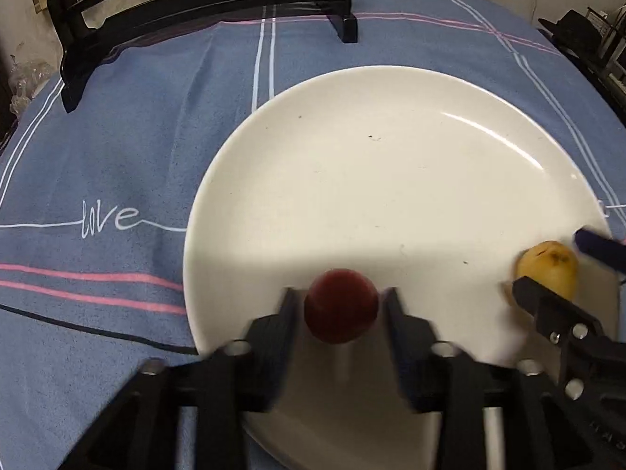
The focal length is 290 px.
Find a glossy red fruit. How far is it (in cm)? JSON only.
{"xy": [340, 307], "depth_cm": 10.5}
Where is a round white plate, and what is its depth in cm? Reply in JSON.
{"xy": [410, 178], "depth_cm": 17.1}
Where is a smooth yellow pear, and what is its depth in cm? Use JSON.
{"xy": [551, 263], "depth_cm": 11.7}
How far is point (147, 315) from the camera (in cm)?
11.4
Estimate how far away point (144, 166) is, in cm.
16.1
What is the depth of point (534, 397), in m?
0.05
